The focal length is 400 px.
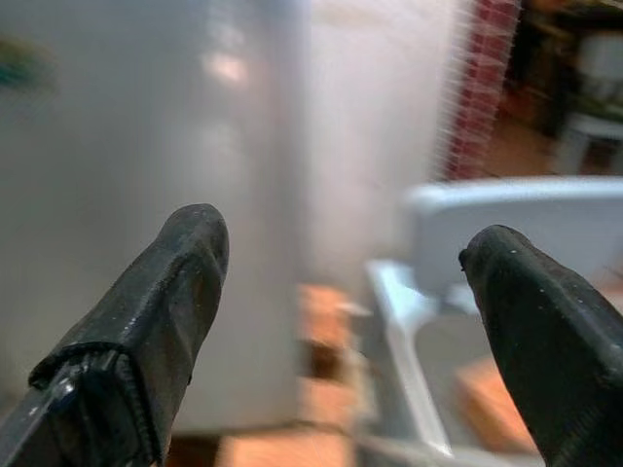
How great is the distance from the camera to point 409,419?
1.779ft

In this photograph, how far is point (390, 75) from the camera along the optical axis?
84.6 cm

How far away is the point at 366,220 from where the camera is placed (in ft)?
3.297

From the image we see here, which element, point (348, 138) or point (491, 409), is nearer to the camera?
point (491, 409)

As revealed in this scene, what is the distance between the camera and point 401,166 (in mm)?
931

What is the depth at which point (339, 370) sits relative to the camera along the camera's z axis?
901 mm

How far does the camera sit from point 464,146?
85.1 cm

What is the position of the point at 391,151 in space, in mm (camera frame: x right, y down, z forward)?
(189, -184, 916)

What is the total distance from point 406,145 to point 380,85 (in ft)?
0.487

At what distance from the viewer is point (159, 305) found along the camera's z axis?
64 mm

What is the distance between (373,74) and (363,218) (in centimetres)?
34.4

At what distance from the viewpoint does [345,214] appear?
99.9 centimetres

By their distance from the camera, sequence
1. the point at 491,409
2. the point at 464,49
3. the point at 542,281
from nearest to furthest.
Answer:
the point at 542,281 < the point at 491,409 < the point at 464,49

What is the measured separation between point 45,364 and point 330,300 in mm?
987

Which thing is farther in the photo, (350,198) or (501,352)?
(350,198)

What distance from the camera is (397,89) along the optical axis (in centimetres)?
85.6

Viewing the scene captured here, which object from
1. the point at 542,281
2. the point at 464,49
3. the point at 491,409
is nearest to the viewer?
the point at 542,281

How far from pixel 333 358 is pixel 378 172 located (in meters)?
0.451

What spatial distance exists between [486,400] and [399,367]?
0.140 meters

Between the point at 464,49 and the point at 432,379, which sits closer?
the point at 432,379

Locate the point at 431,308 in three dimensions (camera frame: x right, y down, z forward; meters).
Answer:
(0.205, 0.134, 0.666)

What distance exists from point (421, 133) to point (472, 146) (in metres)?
0.113

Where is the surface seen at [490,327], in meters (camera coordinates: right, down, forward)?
(0.041, 0.022, 0.090)
